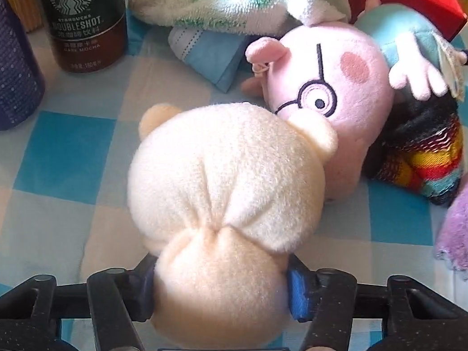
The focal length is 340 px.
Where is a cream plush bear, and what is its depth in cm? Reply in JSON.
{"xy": [225, 185], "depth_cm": 10.7}
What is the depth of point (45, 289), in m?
0.082
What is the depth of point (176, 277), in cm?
10.5
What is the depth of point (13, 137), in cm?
17.8
